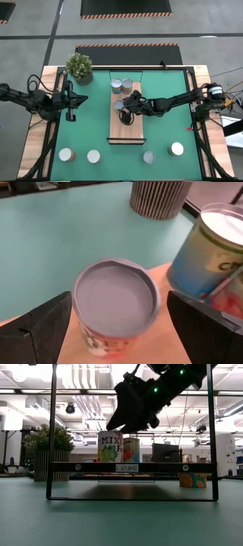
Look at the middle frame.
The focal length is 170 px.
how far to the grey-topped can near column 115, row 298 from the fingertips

Distance from the claw tips to the grey-topped can near column 115, row 298 is estimated at 0.9 centimetres.

